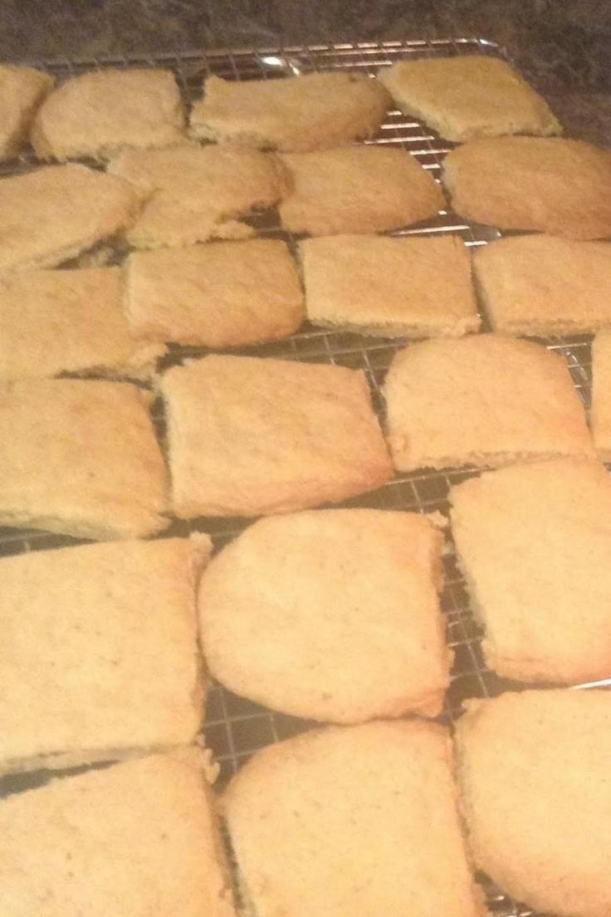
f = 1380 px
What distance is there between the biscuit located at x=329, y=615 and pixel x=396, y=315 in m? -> 0.11 meters.
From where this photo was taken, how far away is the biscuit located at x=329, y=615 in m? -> 0.36 meters.
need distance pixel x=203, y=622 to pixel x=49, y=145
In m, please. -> 0.18 meters.
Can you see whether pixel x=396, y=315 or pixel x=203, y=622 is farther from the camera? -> Pixel x=396, y=315.
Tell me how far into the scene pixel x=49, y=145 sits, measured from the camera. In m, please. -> 0.46 meters.
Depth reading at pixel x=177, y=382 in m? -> 0.40 meters.
